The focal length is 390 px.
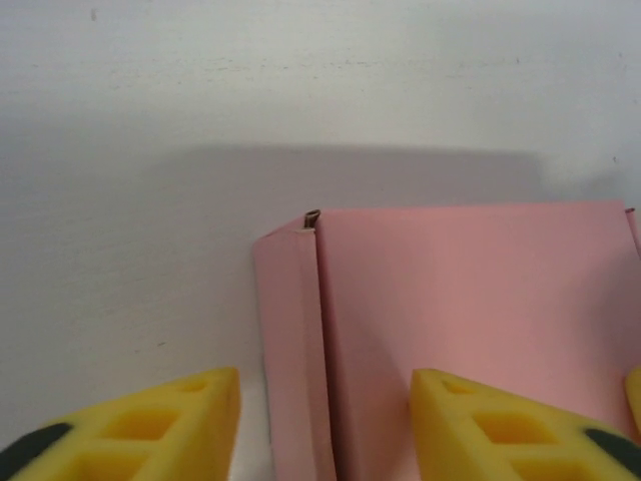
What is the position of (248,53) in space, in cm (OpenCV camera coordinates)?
(-2.4, -6.4, 13.5)

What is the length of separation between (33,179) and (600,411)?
17.5 cm

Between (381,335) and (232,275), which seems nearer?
(381,335)

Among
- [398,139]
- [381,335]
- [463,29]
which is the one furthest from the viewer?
[463,29]

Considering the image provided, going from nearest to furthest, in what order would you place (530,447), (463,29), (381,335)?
1. (530,447)
2. (381,335)
3. (463,29)

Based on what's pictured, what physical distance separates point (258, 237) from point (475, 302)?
0.069m

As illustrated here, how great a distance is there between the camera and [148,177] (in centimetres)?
11.5

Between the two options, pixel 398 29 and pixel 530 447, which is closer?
pixel 530 447

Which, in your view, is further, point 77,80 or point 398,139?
point 398,139

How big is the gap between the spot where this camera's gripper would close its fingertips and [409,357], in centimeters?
2.2

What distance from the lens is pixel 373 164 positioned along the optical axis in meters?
0.154

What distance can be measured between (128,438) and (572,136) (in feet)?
0.830

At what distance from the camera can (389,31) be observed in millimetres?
166

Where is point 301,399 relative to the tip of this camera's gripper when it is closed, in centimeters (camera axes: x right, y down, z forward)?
(-0.6, 0.5, 0.3)

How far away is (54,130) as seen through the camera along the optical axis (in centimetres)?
10.6

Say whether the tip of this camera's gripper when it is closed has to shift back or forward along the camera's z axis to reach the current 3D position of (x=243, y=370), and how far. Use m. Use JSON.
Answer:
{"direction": "forward", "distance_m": 0.029}

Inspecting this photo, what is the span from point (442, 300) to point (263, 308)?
0.173ft

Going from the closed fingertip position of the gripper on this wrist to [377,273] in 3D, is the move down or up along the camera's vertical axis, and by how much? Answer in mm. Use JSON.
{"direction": "up", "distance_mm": 26}

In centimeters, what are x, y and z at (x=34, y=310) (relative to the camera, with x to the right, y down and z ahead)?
(-7.2, 1.8, 9.9)

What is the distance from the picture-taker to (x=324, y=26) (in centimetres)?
15.0

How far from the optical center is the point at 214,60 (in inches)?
5.07

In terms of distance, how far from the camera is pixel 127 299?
4.30 inches

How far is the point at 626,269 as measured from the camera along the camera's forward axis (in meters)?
0.137

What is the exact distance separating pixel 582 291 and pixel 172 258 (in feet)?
0.425

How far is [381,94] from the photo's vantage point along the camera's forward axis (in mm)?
160

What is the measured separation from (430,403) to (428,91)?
0.457 ft

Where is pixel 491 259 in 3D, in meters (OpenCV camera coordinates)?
(0.051, 0.005, 0.114)
